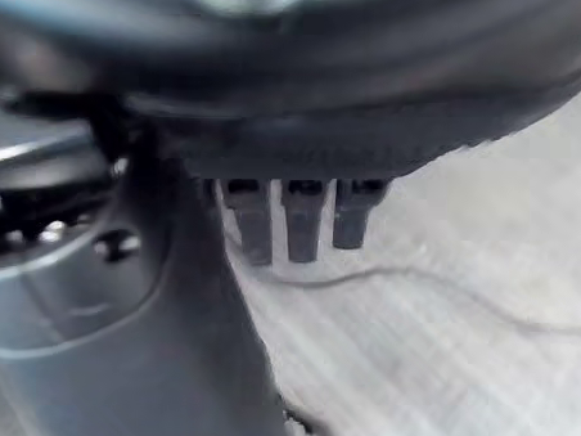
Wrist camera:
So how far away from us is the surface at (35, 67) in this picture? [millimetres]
about 46 millimetres
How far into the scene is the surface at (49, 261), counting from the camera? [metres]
about 0.042 metres
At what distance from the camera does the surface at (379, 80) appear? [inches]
about 2.2 inches
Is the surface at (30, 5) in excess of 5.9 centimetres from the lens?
no
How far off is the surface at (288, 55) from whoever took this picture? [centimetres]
about 4.9 centimetres
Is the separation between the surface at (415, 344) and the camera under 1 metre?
yes
